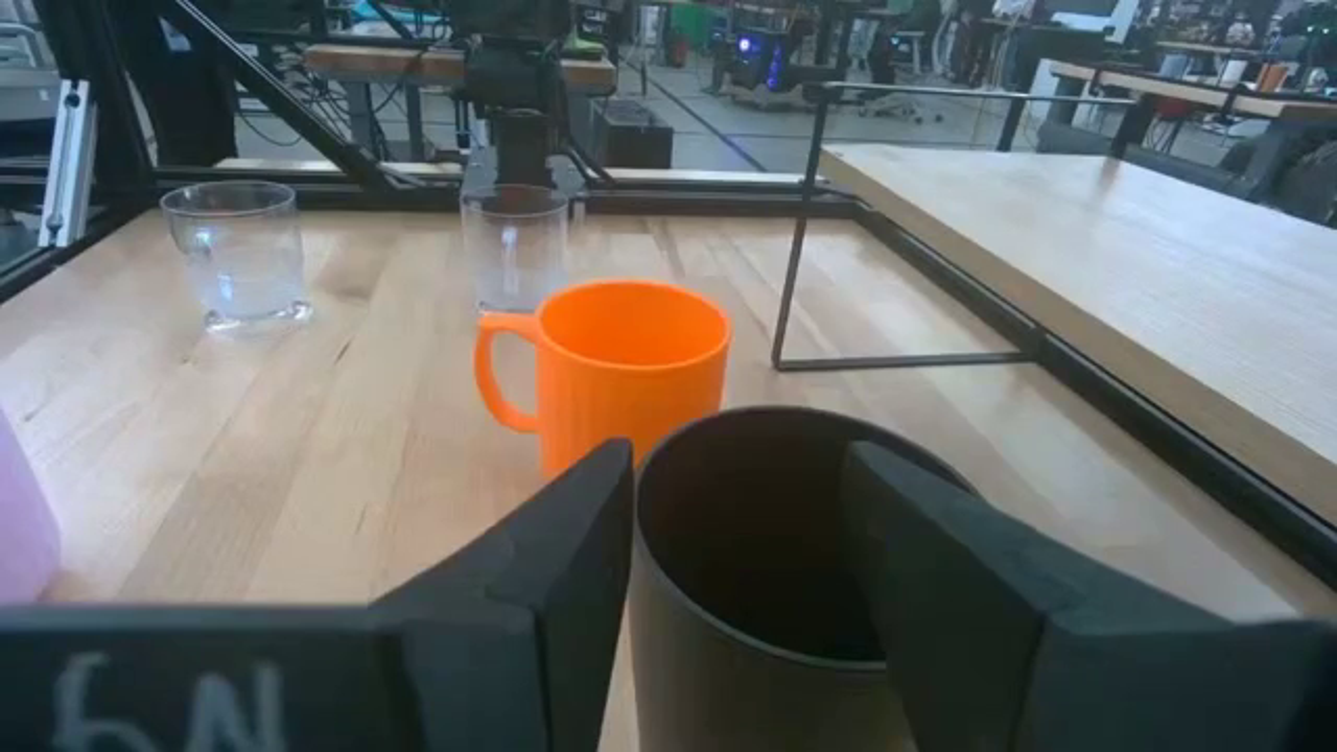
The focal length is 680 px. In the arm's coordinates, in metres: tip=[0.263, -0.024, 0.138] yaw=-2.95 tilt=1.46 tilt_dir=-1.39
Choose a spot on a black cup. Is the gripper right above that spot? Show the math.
Black cup: at (763, 554)
Spot straight below the gripper: below the picture
Offset right in the picture ≈ 0.018 m
Offset up in the picture ≈ 0.046 m
Picture right, in the arm's axes = (cos(yaw), sin(yaw)) = (cos(-2.95), sin(-2.95)) = (-0.982, -0.190)
Picture up, in the arm's axes = (-sin(yaw), cos(yaw)) = (0.190, -0.982)
Move = offset right · picture right + offset up · picture up = 0.018 · (-0.982, -0.190) + 0.046 · (0.190, -0.982) = (-0.009, -0.049) m
New position = tip + move = (0.263, -0.024) + (-0.009, -0.049) = (0.254, -0.073) m
Distance to move = √((-0.009)² + (-0.049)²) = 0.050 m
Lined up (within 0.02 m)? 0.050 ≥ 0.02, so no
